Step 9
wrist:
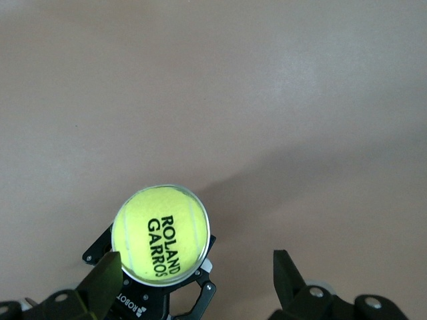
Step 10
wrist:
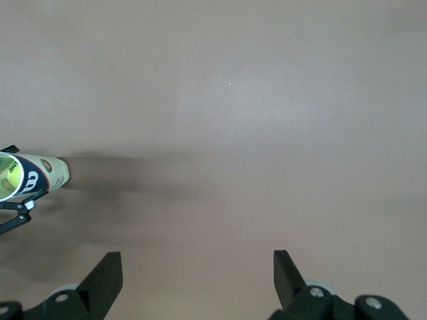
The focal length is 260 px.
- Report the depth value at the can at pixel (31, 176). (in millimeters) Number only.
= 412
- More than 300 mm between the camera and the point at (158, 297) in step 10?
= Yep.
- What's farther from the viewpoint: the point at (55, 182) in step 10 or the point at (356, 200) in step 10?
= point at (356, 200) in step 10
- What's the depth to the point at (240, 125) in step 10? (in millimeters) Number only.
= 574
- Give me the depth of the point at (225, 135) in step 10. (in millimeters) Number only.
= 577
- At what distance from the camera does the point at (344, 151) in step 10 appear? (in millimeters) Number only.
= 584
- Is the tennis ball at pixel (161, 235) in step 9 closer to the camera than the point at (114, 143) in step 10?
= Yep.
